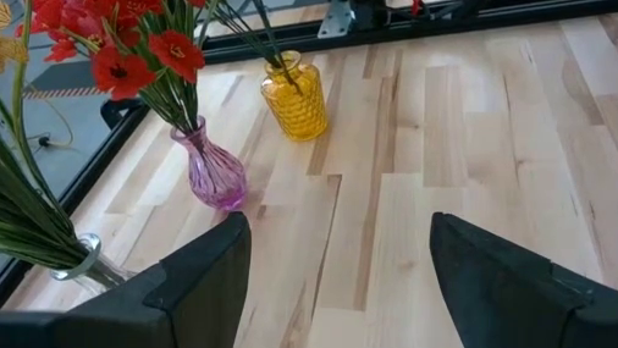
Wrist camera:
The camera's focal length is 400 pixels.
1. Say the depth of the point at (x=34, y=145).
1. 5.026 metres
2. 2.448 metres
2. 2.448 metres
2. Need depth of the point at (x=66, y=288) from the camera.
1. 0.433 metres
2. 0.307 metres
1. 0.433 metres
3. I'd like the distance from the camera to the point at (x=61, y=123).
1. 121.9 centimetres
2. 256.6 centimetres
2. 256.6 centimetres
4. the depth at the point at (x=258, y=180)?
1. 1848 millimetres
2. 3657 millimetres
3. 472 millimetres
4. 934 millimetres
3. 472 millimetres
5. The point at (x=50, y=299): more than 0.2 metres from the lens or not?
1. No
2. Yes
2. Yes
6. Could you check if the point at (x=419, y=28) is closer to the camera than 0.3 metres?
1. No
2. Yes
1. No
